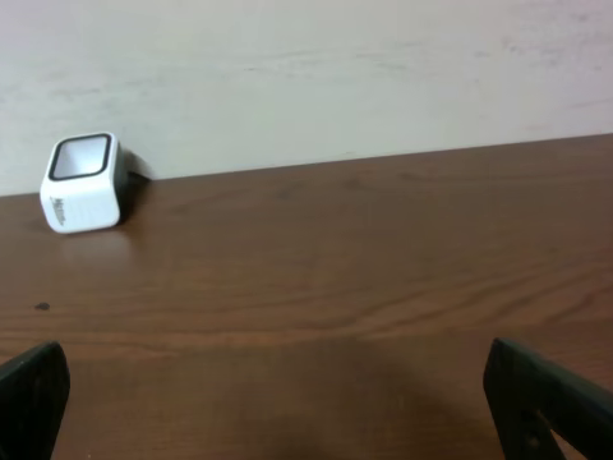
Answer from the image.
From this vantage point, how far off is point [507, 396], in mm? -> It's 92 mm away.
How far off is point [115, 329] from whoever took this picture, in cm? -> 34.4 cm, roughly.
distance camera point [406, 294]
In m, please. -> 0.363 m, roughly.
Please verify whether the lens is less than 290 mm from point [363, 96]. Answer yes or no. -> No
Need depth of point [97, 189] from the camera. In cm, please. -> Close to 46.0 cm.
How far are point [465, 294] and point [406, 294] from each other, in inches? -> Best guess: 1.9 in.
